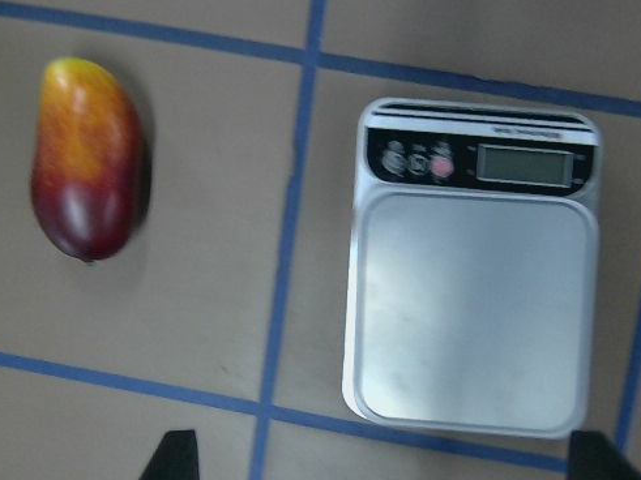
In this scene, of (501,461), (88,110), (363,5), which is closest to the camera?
(88,110)

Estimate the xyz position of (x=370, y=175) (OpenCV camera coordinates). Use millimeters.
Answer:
(31, -41, 386)

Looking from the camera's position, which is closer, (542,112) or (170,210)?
(542,112)

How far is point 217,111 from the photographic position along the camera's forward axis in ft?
1.353

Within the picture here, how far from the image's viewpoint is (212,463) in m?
0.443

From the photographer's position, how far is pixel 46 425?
447 mm

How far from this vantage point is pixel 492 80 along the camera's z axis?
15.77 inches

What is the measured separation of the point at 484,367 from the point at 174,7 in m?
0.313

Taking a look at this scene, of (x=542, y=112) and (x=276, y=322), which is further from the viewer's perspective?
(x=276, y=322)

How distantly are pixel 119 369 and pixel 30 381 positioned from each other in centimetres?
6.7

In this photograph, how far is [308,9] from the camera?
0.401 meters

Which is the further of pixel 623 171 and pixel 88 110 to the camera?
pixel 623 171

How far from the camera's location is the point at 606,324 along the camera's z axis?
41.8 cm

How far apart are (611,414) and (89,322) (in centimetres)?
37.5

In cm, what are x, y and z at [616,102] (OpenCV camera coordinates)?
(19.4, -9.0, 39.8)

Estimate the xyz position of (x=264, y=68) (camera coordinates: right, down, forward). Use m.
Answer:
(-0.037, -0.114, 0.407)

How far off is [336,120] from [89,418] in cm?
27.8

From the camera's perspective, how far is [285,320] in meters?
0.428

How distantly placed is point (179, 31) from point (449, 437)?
33.6 centimetres

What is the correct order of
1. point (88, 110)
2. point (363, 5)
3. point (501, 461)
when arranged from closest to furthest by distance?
1. point (88, 110)
2. point (363, 5)
3. point (501, 461)

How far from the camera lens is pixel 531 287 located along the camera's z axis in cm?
39.1

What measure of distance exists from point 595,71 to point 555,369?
0.197 m

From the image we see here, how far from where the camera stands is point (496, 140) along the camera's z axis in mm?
382
